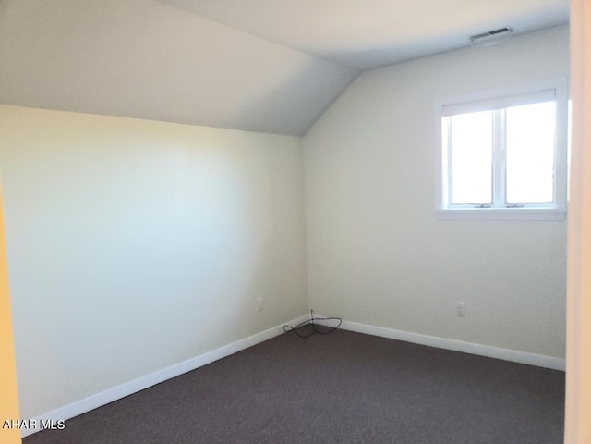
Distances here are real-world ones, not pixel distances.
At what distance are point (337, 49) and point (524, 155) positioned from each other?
1623 mm

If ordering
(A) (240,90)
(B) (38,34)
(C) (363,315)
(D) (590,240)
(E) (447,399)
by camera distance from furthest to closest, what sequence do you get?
(C) (363,315) → (A) (240,90) → (E) (447,399) → (B) (38,34) → (D) (590,240)

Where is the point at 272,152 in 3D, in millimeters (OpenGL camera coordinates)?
(-216, 666, -4188)

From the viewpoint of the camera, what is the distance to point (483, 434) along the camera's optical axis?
7.95 feet

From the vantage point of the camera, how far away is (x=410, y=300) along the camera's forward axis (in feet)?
12.7

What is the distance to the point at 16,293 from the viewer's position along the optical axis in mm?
2516

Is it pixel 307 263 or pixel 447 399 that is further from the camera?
pixel 307 263

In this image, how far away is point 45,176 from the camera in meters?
2.63

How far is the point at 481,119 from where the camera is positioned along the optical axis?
11.5 feet

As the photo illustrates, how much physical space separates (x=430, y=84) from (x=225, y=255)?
7.31 ft

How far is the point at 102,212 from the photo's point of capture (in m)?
2.91

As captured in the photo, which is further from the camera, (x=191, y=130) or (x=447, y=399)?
(x=191, y=130)

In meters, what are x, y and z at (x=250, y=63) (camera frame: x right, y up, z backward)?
(-0.32, 1.14, -3.15)

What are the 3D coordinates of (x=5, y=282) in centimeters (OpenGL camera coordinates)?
(-51, -11, -78)

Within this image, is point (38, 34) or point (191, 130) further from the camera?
point (191, 130)

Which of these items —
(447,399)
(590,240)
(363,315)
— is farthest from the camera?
(363,315)

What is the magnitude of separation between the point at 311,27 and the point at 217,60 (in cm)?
67

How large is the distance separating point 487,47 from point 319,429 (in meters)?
2.93

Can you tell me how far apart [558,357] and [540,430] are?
93 cm

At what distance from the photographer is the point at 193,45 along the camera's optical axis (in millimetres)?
2744

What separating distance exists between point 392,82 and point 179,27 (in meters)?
1.96

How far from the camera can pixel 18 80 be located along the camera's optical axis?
236 cm

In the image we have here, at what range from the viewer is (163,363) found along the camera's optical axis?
329 centimetres
